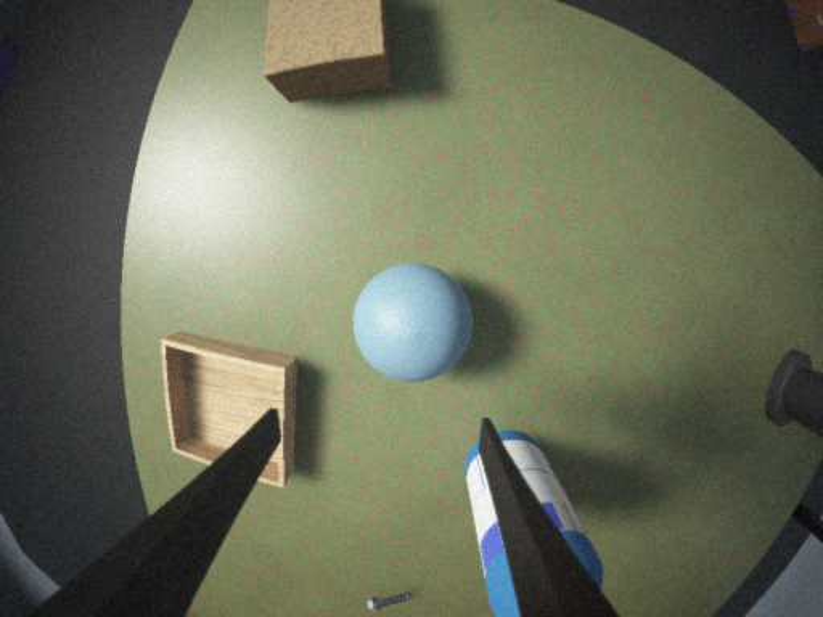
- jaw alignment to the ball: 11 mm right; 22 mm up
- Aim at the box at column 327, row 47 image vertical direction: up
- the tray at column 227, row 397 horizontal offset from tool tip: 134 mm left
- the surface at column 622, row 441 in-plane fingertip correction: 188 mm right; 97 mm down
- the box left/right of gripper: left
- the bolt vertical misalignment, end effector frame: 286 mm down
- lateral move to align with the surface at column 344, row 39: 28 mm left
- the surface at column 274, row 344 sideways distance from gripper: 88 mm left
